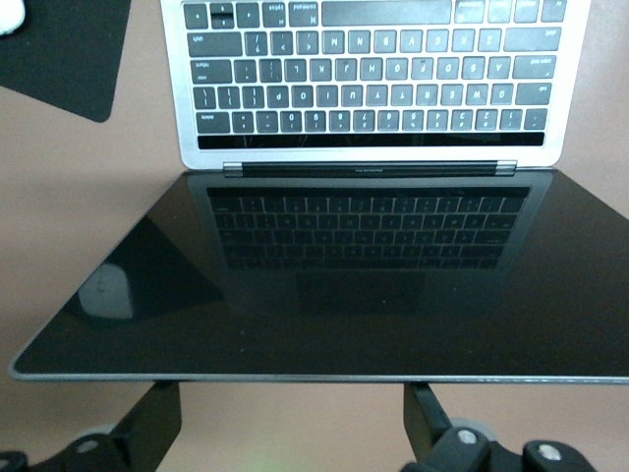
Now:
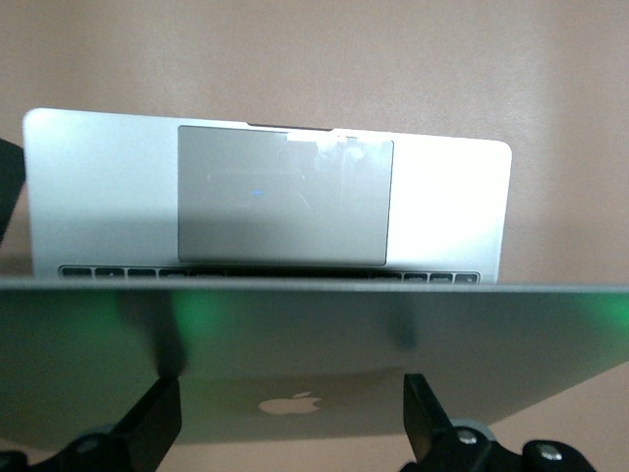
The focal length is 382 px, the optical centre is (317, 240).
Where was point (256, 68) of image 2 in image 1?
out of view
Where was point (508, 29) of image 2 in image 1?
out of view
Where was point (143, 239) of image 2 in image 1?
out of view
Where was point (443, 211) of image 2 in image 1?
out of view
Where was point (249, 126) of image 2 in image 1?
out of view
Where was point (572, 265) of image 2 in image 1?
out of view
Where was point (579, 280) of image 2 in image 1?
out of view
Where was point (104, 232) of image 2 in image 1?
out of view
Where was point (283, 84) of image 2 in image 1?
out of view
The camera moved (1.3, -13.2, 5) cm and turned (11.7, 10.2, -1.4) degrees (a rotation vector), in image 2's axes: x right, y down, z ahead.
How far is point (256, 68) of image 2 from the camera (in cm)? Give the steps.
In image 1: out of view, so can't triangulate
Depth ≈ 23.4 cm
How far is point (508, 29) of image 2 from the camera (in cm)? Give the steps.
In image 1: out of view, so can't triangulate
Depth ≈ 25.2 cm
